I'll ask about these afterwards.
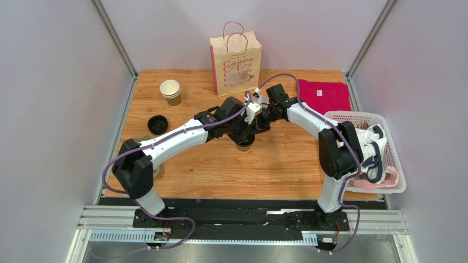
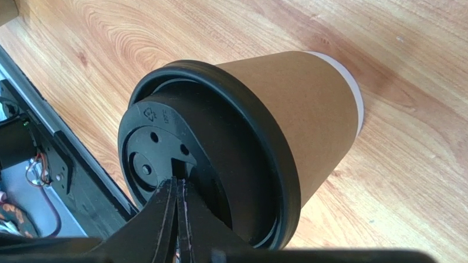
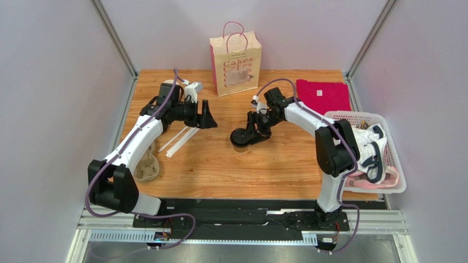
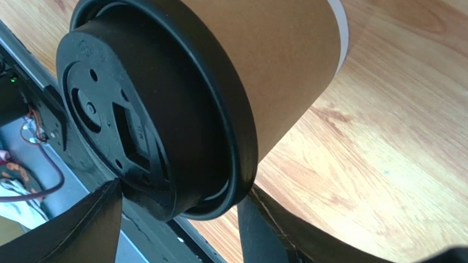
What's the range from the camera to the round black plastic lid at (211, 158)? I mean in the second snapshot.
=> 12.1 cm
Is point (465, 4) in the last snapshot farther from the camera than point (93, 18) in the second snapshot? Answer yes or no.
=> no
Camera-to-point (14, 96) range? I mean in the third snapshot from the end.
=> 51.3 cm
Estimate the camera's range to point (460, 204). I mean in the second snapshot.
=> 18.7 cm
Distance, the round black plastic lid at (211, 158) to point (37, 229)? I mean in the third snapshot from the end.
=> 73.9 cm
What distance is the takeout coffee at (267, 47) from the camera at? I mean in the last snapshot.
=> 12.0 cm
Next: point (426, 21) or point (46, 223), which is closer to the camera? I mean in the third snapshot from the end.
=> point (426, 21)
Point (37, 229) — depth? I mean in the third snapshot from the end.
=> 71.7 cm
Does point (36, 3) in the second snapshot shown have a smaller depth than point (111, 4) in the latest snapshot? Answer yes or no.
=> no
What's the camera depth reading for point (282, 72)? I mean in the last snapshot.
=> 12.4 cm
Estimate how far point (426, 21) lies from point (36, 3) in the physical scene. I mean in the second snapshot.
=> 38.3 cm
